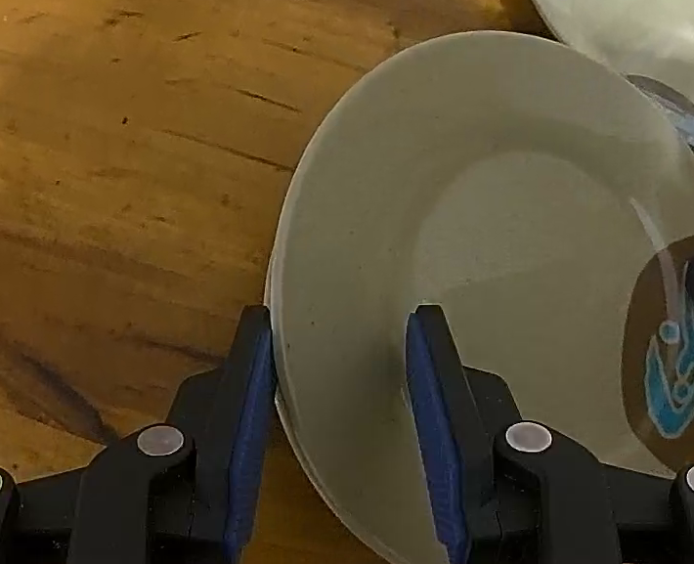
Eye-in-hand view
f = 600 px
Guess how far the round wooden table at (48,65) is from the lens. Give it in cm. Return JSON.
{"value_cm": 16.2}
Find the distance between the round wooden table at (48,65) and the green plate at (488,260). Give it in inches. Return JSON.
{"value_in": 5.7}
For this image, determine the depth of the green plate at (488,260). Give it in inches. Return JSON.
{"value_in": 6.2}
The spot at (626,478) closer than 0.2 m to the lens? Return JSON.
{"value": true}
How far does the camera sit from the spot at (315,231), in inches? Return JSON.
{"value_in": 5.1}
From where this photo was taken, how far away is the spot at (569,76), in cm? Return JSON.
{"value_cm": 16.4}
